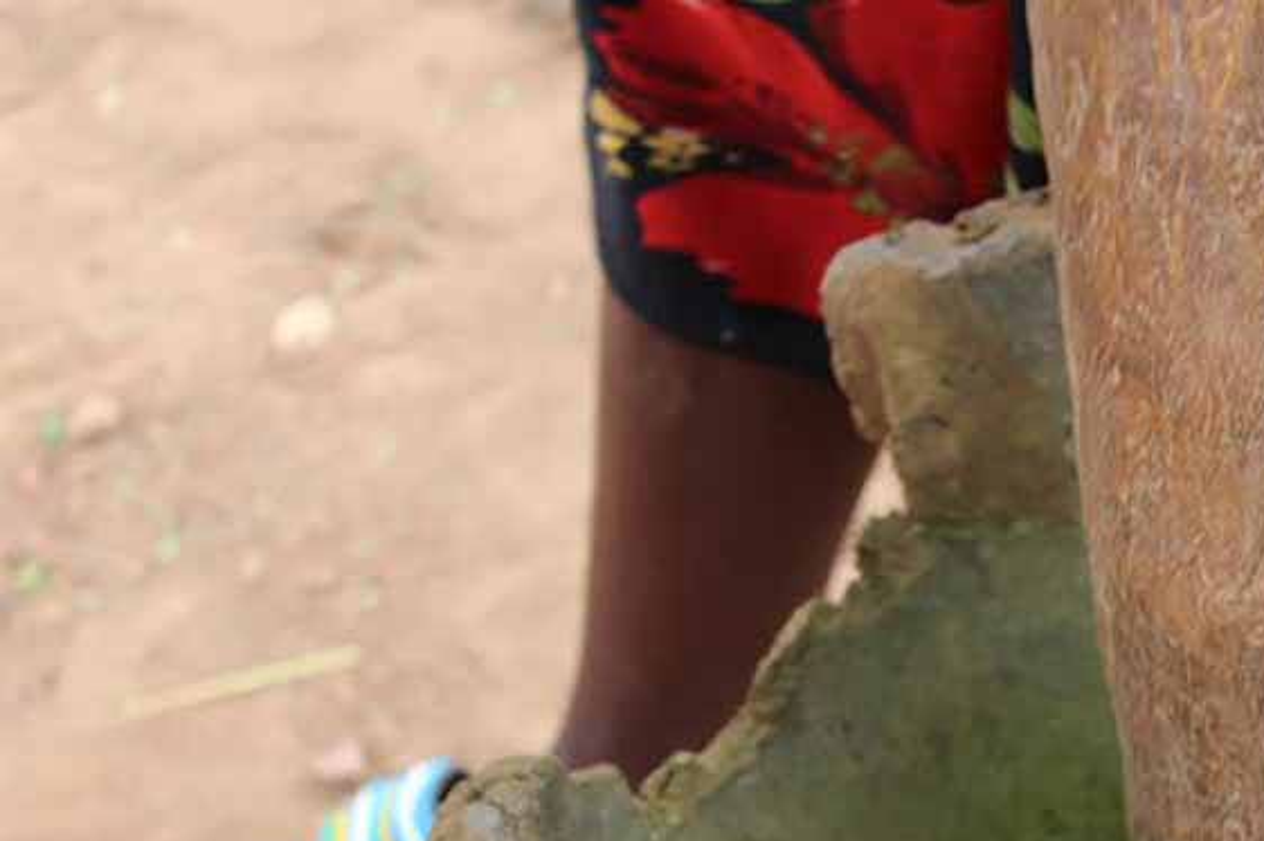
Work out which of the spot at pixel (756, 129) and the small twig on ground is closer to the camera. Answer in a sentence.
Answer:
Between the spot at pixel (756, 129) and the small twig on ground, the lens is nearest to the spot at pixel (756, 129).
Distance from camera to the spot at pixel (160, 502): does it exceed 2 m? Yes or no?
Answer:
No.
Which is nearer to us in this shot, the spot at pixel (974, 264) or the spot at pixel (3, 129)? Answer in a sentence.
Answer:
Comparing the spot at pixel (974, 264) with the spot at pixel (3, 129), the nearer to the camera is the spot at pixel (974, 264).
distance the spot at pixel (974, 264) and the small twig on ground at (244, 682)
Answer in a sentence.
Answer:
Going straight from the spot at pixel (974, 264) to the small twig on ground at (244, 682) covers 0.62 m.
How much distance lies between the spot at pixel (3, 129) and the spot at pixel (756, 129), point to point? Answer in a sentence.
Answer:
The vector from the spot at pixel (3, 129) to the spot at pixel (756, 129) has a length of 0.79 m.
